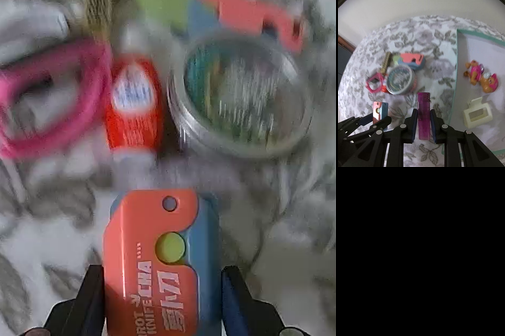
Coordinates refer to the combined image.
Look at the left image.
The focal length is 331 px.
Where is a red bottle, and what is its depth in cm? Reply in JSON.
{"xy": [135, 112], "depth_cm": 14.7}
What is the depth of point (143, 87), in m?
0.150
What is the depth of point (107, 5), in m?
0.159
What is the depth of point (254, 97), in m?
0.149
